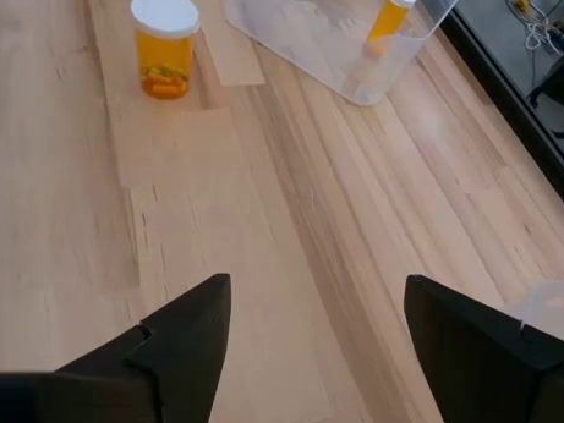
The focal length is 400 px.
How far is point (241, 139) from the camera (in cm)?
31.6
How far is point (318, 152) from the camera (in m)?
0.330
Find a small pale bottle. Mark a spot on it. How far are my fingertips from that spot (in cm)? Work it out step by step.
Where the fingertips would meet: at (325, 290), depth ≈ 10.9 cm
Small pale bottle: at (168, 29), depth ≈ 26.3 cm
Ahead = object depth - fingertip depth = 26.3 - 10.9 = 15.4 cm
Right of the fingertips ≈ -9.0 cm
Down from the fingertips ≈ -14.7 cm
Total distance = sqrt(ahead^2 + right^2 + down^2) = sqrt(15.4^2 + (-9.0)^2 + (-14.7)^2) = 23.1 cm
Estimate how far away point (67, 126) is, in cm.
28.3
